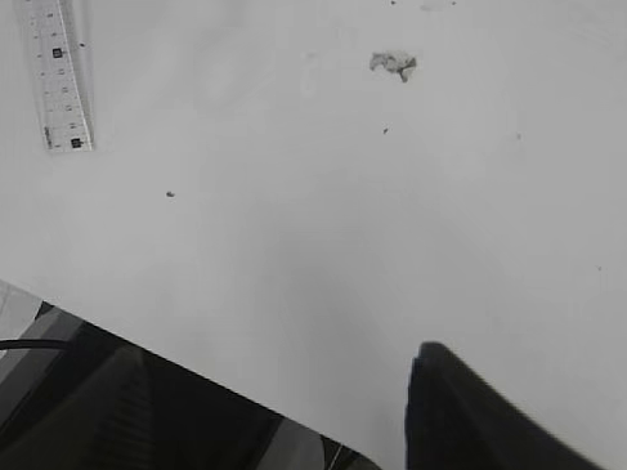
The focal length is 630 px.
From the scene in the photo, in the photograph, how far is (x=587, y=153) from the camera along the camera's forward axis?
333 mm

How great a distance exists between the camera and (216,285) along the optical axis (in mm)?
356

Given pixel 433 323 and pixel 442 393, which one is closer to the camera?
pixel 442 393

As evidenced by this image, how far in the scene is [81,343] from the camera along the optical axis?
756mm

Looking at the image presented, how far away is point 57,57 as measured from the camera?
13.68 inches

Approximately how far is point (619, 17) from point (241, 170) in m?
0.21

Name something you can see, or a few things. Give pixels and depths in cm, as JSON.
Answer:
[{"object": "paper scrap", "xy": [393, 63], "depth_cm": 33.7}]

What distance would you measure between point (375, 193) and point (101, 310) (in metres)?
0.17

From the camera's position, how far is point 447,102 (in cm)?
33.7

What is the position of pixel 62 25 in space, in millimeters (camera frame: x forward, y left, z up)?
(343, 138, 116)

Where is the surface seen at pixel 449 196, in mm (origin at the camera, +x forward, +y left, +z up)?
(341, -73, 21)

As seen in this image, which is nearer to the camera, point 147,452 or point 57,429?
point 57,429

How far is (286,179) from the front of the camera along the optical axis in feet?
1.14

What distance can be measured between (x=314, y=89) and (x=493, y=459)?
0.28 m

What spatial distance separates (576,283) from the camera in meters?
0.34

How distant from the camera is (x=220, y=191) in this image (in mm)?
351

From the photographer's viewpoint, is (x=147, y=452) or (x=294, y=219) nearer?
(x=147, y=452)

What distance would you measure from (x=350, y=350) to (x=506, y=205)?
114 millimetres
